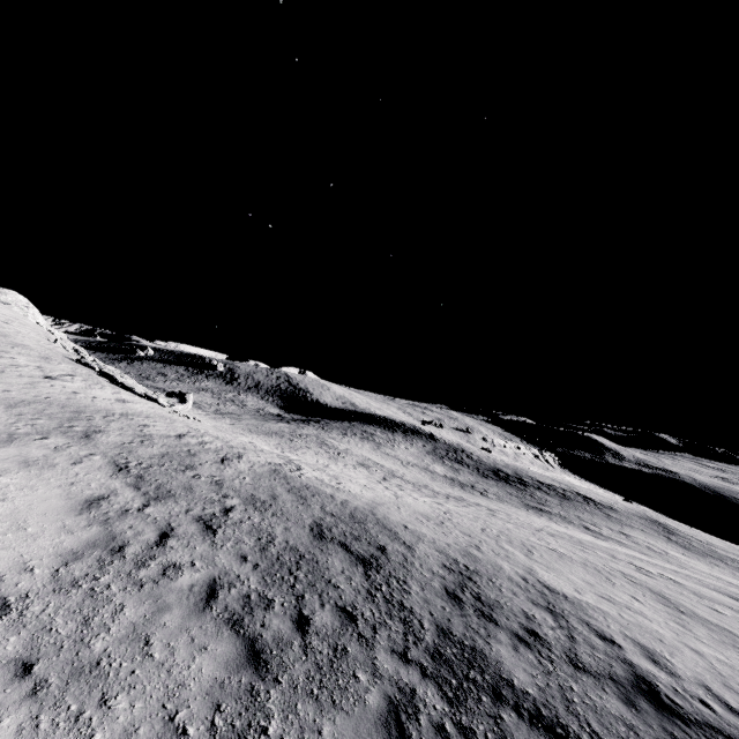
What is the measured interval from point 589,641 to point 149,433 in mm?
16142

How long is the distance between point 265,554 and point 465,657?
495 cm

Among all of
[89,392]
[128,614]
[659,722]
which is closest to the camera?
[128,614]

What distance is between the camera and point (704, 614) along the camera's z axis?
503 inches

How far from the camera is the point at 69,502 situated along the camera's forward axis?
875 centimetres

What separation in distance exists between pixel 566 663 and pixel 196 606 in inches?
302

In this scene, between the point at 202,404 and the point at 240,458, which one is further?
the point at 202,404

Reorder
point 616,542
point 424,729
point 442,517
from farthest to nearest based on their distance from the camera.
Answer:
point 616,542
point 442,517
point 424,729

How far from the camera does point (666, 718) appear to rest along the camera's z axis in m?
6.94

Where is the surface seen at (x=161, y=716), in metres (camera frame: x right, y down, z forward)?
(-2.76, 4.60, 4.90)

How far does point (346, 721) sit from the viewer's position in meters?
5.50

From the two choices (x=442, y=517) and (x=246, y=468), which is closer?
(x=246, y=468)

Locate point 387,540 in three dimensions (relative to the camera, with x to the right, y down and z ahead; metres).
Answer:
(0.56, 5.36, 11.55)

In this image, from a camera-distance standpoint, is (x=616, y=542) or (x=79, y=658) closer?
(x=79, y=658)

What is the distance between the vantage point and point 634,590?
13383 millimetres

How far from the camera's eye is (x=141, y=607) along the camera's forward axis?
6.50 metres

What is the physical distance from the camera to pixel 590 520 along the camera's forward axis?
4606 cm

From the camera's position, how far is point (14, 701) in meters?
4.56

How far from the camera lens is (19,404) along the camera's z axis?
12969mm

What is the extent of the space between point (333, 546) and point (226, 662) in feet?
14.9

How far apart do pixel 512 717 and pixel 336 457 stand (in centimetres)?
3336

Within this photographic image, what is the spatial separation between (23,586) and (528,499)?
54.1 m

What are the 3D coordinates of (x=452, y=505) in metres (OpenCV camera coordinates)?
(5.58, 9.17, 24.98)
